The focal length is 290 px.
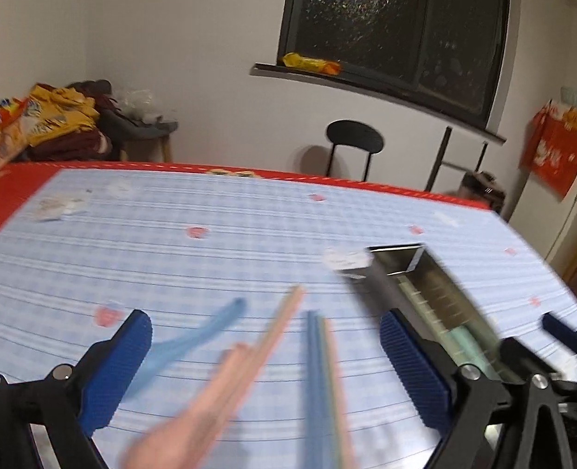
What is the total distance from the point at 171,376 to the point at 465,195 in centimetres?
149.1

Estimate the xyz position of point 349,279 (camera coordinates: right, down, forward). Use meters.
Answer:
(0.072, 0.052, 0.330)

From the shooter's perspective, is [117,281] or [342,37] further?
[342,37]

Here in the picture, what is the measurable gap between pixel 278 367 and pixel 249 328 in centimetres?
4.7

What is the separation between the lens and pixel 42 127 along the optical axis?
1.683 feet

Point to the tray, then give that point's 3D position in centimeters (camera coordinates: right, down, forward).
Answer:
[429, 289], at (18.1, 6.9, 32.9)

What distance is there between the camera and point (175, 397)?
0.18m

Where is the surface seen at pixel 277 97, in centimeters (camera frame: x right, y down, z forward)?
(-3.8, -58.2, 112.5)

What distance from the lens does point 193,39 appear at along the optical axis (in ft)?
3.02

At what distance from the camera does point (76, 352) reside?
0.18 metres

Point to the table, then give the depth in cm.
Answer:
[220, 224], 37.4 cm

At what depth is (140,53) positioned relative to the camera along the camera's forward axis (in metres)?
0.89

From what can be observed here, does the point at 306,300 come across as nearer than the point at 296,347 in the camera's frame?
No

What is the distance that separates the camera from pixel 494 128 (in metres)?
1.39

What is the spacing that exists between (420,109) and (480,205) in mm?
801

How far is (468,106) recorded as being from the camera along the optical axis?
1.40m

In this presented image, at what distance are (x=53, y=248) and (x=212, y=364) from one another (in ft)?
0.81

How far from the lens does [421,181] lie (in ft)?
4.87

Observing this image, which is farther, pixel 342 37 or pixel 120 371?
pixel 342 37
